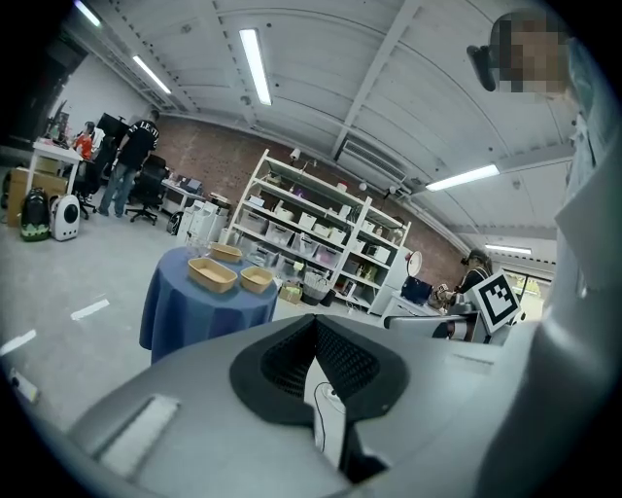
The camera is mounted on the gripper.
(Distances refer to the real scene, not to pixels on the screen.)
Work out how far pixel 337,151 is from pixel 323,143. Looks like 0.43 m.
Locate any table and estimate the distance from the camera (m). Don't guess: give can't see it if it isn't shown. 190,315, 0.31 m
